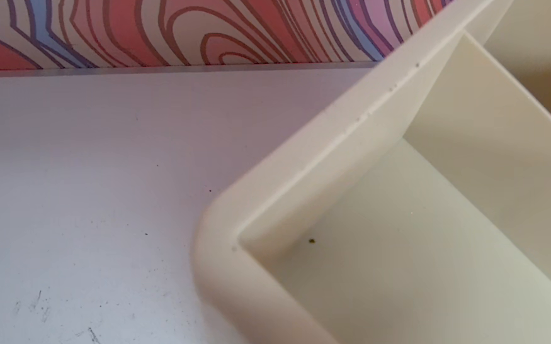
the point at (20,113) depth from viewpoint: 40.4cm
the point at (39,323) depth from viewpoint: 33.8cm
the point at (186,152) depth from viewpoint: 40.4cm
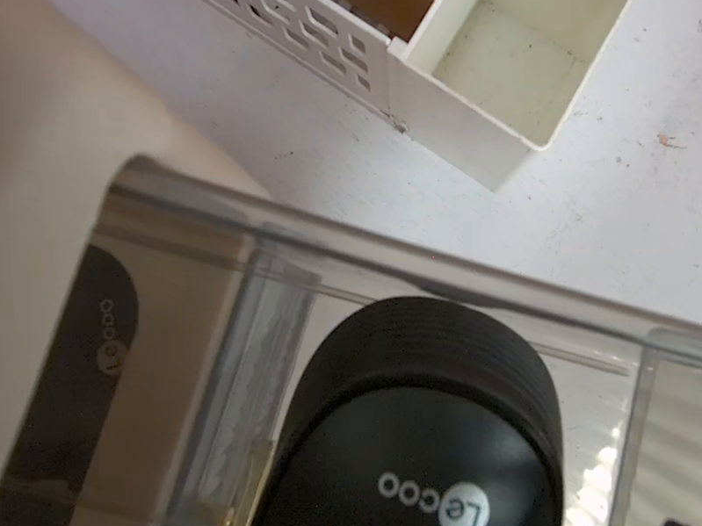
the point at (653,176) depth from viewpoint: 29.4cm
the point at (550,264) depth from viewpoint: 29.5cm
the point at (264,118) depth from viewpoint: 31.0cm
